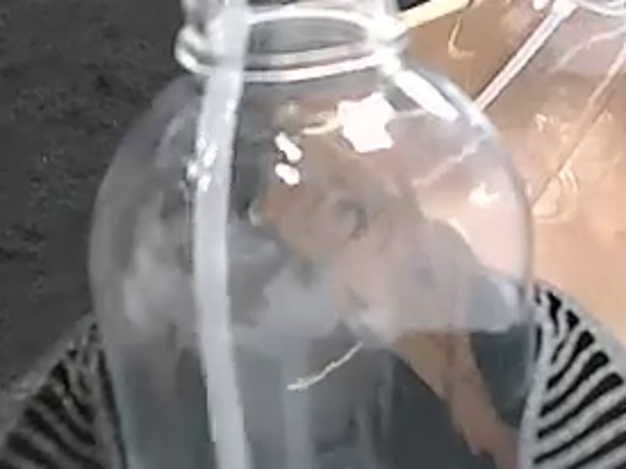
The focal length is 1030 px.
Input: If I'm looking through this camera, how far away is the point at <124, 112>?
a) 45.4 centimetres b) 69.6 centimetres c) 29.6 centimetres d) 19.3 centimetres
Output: c)
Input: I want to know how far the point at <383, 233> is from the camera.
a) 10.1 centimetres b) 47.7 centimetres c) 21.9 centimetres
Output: a)
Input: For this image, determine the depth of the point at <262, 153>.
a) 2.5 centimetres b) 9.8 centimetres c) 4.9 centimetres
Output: b)
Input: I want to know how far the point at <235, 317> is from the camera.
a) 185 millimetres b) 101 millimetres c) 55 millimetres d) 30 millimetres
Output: b)
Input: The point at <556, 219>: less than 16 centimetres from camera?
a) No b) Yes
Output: a)
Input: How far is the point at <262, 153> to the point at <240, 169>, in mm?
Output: 3 millimetres
